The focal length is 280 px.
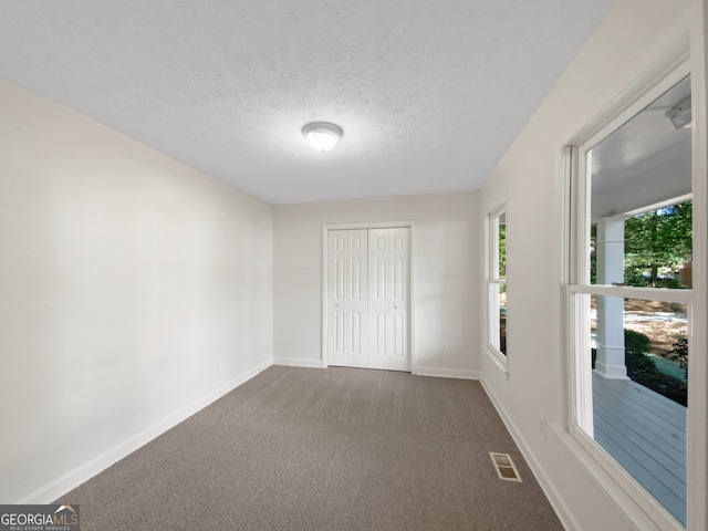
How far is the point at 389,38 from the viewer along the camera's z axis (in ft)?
4.08

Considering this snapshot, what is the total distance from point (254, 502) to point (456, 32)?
2705mm

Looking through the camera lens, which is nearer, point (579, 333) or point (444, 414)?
point (579, 333)

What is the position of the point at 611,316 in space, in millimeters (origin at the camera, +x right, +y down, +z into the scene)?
(1175, 235, 1267)

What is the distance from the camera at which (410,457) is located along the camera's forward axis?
6.84 ft

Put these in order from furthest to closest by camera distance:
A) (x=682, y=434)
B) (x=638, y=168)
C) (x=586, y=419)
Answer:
(x=586, y=419) > (x=638, y=168) > (x=682, y=434)

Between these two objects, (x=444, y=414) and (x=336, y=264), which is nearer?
(x=444, y=414)

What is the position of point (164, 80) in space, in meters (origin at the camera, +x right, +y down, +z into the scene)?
(-1.04, -1.02, 1.52)

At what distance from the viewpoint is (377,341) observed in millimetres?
4012

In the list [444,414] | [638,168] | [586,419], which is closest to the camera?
[638,168]

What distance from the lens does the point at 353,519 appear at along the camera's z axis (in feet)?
5.12

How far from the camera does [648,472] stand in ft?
3.49

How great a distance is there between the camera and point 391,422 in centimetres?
258

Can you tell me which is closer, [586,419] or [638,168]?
[638,168]

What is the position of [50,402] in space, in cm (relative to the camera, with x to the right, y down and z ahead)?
(-184, 83, 168)

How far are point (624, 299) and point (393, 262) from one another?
2864 millimetres

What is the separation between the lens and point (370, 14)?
3.72ft

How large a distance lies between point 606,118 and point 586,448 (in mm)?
1579

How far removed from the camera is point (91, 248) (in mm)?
1912

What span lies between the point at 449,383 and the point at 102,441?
3.36 meters

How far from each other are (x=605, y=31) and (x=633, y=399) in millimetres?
1532

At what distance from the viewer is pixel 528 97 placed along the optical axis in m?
1.69

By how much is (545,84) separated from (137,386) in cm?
352
